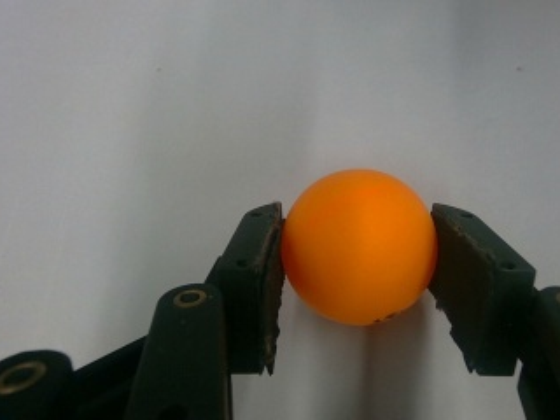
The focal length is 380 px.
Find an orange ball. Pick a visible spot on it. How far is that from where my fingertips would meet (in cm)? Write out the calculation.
Where the fingertips would meet: pixel (356, 235), depth: about 11.4 cm
Orange ball: pixel (357, 251), depth: about 7.3 cm
Ahead = object depth - fingertip depth = 7.3 - 11.4 = -4.1 cm
Right of the fingertips: about -0.3 cm
Down from the fingertips: about 0.0 cm
Straight-line distance = sqrt(ahead^2 + right^2 + down^2) = sqrt((-4.1)^2 + (-0.3)^2 + 0.0^2) = 4.1 cm
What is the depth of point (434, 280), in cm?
9.2
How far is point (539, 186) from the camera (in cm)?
12.6
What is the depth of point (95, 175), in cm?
14.3
